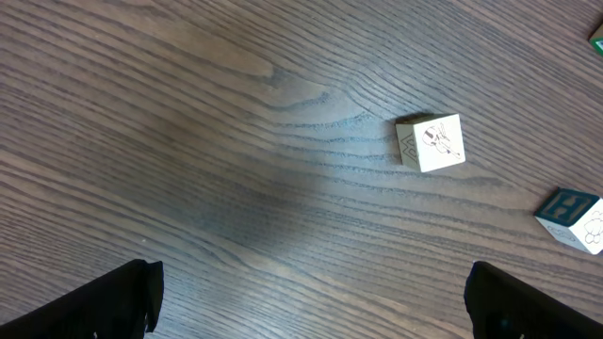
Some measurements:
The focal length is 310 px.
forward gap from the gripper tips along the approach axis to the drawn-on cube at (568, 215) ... 0.109 m
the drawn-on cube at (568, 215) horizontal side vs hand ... Right
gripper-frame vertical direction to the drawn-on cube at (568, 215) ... Down
